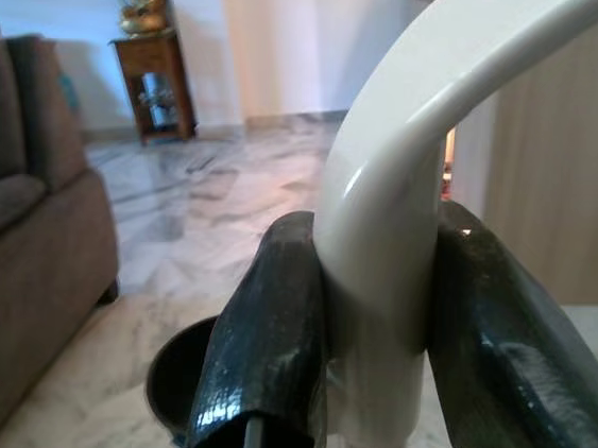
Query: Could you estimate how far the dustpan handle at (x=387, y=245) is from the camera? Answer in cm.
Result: About 6.6 cm
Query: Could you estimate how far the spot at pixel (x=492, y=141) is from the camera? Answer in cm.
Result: About 100.4 cm
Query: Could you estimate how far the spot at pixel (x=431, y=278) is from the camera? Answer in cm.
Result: About 7.5 cm
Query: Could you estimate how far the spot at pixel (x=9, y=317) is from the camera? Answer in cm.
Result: About 95.0 cm
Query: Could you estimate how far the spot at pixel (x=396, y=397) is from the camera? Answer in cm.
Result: About 9.1 cm
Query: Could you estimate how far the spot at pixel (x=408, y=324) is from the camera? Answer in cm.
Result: About 7.6 cm
